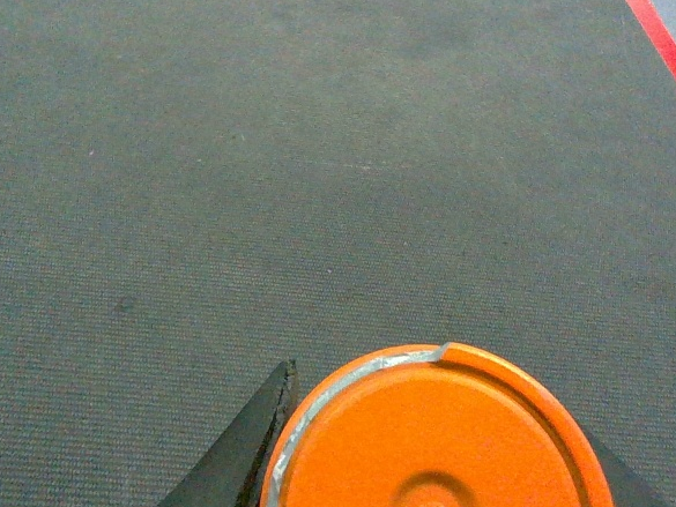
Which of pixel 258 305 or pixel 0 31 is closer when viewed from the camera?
pixel 258 305

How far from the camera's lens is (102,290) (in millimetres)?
232

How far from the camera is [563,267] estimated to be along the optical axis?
264 mm

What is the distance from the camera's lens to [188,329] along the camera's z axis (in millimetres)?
224

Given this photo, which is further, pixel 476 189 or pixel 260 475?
pixel 476 189

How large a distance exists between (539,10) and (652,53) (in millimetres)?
107

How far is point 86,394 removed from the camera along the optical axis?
8.01 inches

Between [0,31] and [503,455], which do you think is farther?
[0,31]

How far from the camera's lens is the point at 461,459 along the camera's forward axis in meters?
0.06

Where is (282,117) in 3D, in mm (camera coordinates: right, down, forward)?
(-38, -93, 318)

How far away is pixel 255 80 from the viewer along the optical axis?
13.30 inches

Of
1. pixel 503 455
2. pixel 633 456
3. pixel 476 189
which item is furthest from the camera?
pixel 476 189

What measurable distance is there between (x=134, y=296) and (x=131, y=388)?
0.156 feet

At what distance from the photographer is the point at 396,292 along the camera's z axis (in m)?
0.25

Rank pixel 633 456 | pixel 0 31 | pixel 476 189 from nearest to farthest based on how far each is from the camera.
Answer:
pixel 633 456, pixel 476 189, pixel 0 31

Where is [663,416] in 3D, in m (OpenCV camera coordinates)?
(0.155, 0.077, 0.217)

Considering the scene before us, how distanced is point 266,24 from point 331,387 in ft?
1.25

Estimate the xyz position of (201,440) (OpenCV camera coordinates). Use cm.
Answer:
(-5.8, 8.0, 19.6)

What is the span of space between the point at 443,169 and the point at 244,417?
25.7cm

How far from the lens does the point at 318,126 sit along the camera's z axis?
12.42 inches

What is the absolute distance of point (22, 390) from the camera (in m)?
0.20

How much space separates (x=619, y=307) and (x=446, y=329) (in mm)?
100

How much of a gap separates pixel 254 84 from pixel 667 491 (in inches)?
13.10
